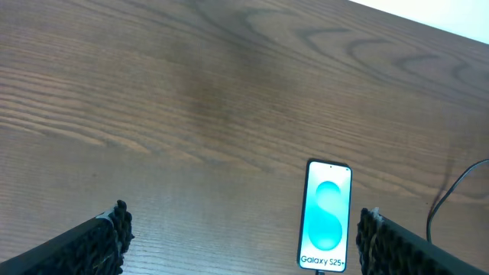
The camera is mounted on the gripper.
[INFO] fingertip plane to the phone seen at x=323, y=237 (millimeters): 198
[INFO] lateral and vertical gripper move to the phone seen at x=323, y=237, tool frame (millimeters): right 116; down 226
